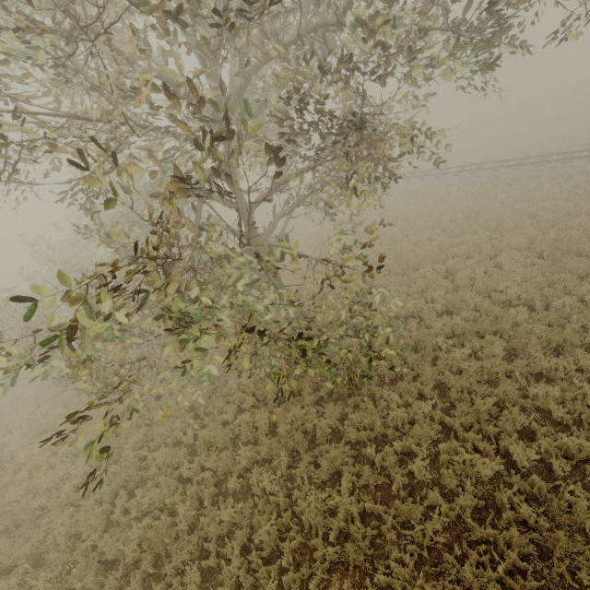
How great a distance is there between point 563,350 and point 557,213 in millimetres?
9053

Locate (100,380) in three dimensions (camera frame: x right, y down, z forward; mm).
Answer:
(-4841, 2127, 7359)

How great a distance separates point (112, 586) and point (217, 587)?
243 cm

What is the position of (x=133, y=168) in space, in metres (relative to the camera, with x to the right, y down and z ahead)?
(-1.71, -1.34, 3.13)

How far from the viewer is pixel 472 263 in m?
12.2

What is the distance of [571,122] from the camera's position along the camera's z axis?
87.7ft

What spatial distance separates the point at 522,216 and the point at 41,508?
22.0 metres

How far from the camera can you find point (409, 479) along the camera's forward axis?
6527 millimetres

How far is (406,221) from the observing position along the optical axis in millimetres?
18156

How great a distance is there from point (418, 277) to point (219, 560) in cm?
1146

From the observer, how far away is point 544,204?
47.3 feet

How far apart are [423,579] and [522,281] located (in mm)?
10163

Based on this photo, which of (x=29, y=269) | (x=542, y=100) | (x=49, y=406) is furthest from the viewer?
(x=542, y=100)

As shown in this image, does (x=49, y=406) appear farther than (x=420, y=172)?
No

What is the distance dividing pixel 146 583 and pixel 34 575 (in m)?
2.73

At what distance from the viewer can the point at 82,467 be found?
9031 mm

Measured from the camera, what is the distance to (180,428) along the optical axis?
9.19 meters

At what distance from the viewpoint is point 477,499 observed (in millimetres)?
5621

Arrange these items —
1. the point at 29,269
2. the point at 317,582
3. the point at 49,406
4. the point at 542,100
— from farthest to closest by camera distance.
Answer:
1. the point at 542,100
2. the point at 29,269
3. the point at 49,406
4. the point at 317,582

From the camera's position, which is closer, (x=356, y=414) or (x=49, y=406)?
(x=356, y=414)

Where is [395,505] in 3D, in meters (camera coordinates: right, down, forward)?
(2.02, 4.21, 5.89)

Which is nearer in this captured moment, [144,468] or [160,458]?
[160,458]
